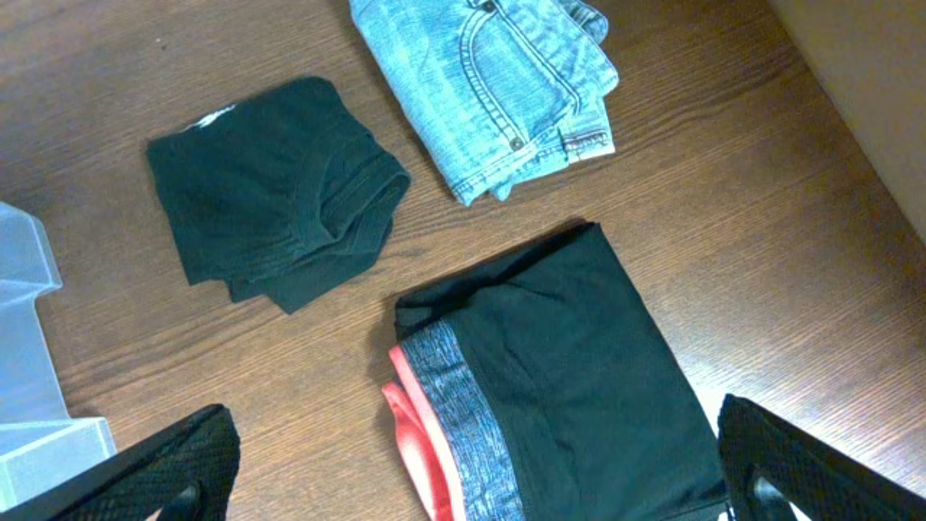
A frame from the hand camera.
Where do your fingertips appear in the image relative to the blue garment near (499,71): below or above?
The fingertips appear below the blue garment near (499,71) in the image.

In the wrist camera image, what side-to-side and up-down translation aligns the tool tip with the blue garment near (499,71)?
Translate 1 in to the right and 2 in up.

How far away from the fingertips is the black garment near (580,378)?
10 in, roughly.

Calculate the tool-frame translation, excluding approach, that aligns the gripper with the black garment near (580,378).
The in-plane displacement from the gripper axis to the black garment near (580,378) amounts to 3 in to the right and 6 in down.

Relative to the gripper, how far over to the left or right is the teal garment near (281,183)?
5 in to the left, more or less.

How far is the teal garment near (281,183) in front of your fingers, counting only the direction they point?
Approximately 10 in.

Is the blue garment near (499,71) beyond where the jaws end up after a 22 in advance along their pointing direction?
no

